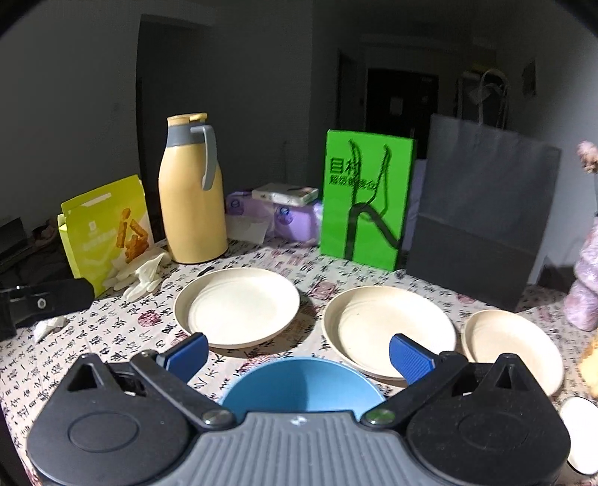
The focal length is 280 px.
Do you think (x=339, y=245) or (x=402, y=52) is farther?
(x=402, y=52)

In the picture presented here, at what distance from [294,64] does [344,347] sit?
2930 millimetres

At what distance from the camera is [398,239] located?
21.15 inches

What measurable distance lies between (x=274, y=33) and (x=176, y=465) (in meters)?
3.33

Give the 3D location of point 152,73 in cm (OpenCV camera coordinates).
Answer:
(-179.0, -239.5, 239.3)

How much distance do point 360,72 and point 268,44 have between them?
2.01 metres

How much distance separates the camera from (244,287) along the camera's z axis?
504 mm

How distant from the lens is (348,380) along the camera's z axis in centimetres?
25.5

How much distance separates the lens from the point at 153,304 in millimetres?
451

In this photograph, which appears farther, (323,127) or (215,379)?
(323,127)

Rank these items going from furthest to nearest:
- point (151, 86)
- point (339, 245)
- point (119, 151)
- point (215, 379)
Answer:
point (151, 86) > point (119, 151) > point (339, 245) > point (215, 379)

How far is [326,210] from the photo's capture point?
0.59 m

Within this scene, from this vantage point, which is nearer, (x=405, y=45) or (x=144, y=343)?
(x=144, y=343)

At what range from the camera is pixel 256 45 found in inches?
89.57

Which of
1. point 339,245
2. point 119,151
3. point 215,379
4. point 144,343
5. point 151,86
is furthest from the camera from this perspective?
point 151,86

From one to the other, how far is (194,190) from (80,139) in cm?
230.3

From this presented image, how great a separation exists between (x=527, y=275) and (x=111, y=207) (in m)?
0.82

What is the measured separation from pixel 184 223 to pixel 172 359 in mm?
494

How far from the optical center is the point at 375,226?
1.803ft

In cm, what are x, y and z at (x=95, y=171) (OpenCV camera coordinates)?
(-187.9, -91.2, 192.7)

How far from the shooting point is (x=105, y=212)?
0.45m

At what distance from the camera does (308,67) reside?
7.452ft

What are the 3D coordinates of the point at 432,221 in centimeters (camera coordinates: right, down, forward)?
(25.5, -9.4, 48.7)
